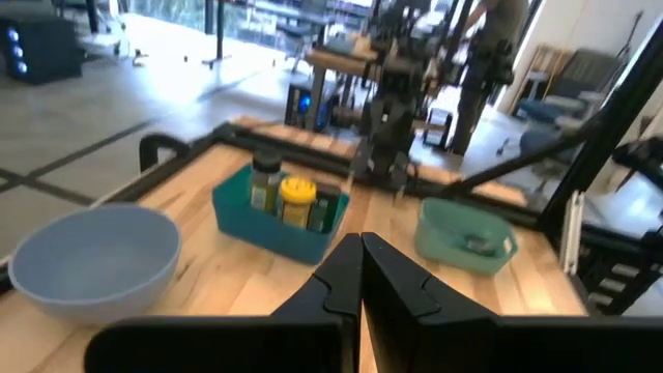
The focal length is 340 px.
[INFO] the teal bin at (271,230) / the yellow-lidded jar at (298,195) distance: 6.9 cm
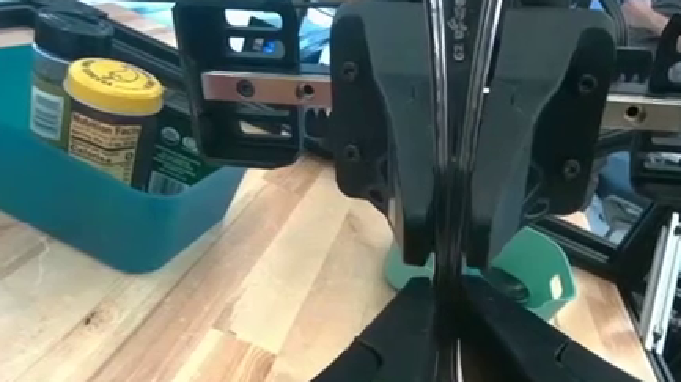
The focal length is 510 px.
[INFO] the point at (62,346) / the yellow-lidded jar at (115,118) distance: 12.5 cm
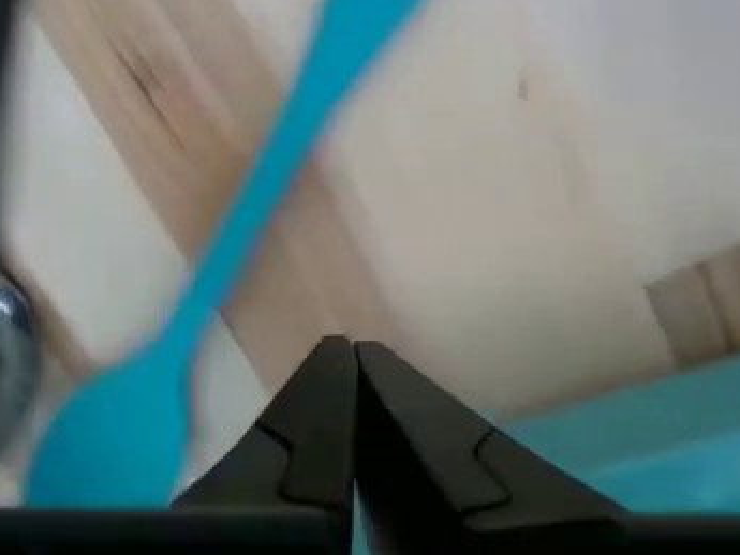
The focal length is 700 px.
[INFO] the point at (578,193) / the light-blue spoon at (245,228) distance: 7.4 cm
